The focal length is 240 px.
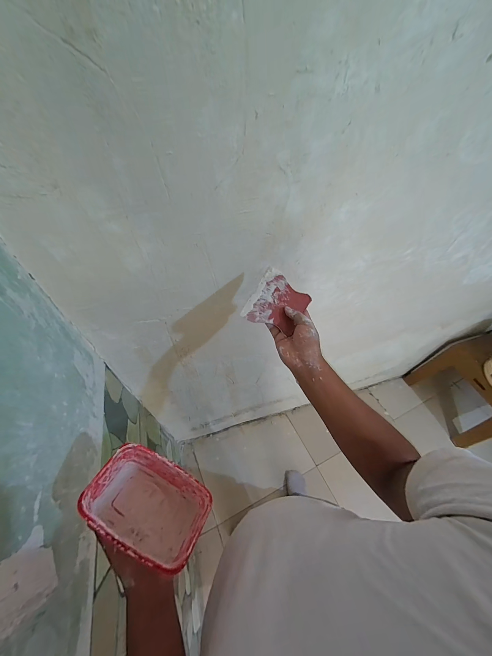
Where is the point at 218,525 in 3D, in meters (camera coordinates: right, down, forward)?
(-0.136, 0.978, 1.197)

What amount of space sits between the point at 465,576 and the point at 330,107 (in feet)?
1.717

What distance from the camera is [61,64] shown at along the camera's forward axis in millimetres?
253

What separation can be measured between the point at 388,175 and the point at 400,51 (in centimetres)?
17.7

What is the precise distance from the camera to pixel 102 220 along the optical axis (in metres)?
0.380

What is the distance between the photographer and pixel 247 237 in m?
0.480

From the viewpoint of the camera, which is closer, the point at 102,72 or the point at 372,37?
the point at 102,72

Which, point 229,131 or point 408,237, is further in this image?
point 408,237

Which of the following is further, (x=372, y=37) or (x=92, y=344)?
(x=92, y=344)

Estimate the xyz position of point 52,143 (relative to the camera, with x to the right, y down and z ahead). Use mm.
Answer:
(-236, -225, 295)

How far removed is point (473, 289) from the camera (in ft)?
3.299

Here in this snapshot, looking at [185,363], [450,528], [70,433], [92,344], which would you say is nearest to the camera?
[450,528]

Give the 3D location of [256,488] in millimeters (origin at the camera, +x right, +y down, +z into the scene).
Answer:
(60, 896, 1349)

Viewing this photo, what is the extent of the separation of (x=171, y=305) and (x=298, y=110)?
424 mm

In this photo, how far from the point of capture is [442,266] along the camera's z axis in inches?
30.90

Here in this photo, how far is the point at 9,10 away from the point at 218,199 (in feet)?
0.862

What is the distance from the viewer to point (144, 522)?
365 millimetres

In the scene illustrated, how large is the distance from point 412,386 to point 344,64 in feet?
7.014

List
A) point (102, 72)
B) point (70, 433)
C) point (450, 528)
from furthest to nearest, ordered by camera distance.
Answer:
point (70, 433) → point (102, 72) → point (450, 528)

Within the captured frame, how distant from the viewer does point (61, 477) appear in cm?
38.1

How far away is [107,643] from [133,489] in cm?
25.5

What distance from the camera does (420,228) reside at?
61.0cm

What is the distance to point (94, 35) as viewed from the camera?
245mm
